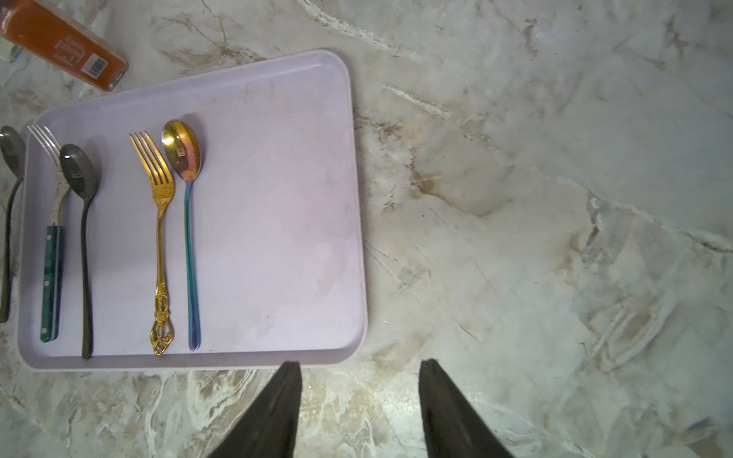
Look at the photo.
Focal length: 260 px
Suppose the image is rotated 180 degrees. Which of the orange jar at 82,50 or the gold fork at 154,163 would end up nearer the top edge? the gold fork
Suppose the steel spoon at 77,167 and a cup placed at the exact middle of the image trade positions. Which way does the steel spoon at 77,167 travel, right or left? right
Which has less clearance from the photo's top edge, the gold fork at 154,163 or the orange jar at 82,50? the orange jar
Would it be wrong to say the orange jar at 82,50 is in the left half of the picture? no
